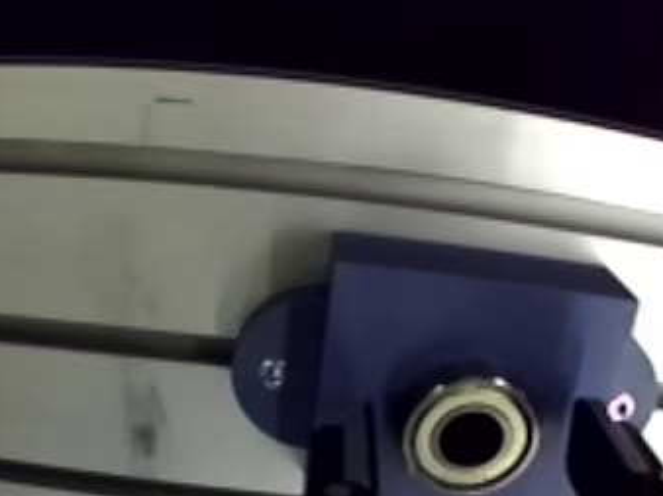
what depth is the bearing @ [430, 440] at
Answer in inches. 7in
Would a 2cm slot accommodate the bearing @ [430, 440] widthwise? no
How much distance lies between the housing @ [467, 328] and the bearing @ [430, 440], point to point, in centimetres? 3cm
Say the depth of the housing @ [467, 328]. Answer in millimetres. 175mm
